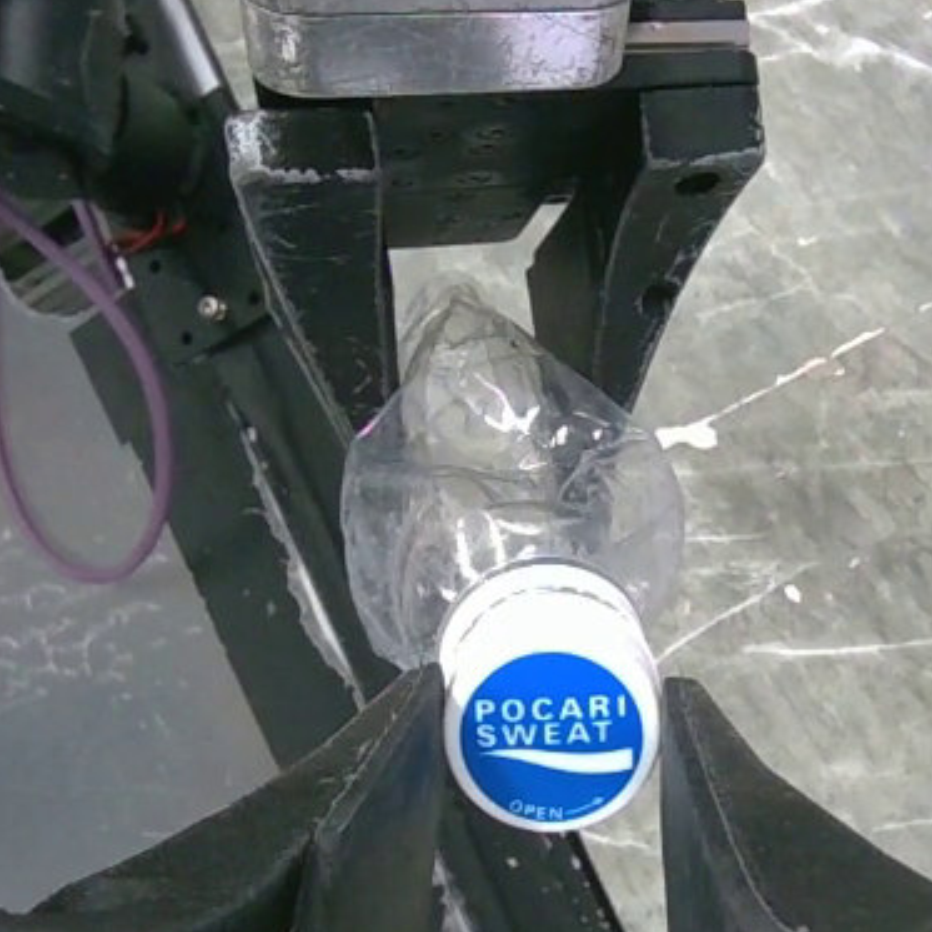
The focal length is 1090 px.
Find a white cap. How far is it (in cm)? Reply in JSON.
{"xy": [545, 653], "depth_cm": 14.1}
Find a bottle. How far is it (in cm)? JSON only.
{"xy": [508, 483], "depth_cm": 19.5}
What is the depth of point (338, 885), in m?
0.078
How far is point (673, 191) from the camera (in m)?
0.180
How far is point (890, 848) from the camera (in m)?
0.462
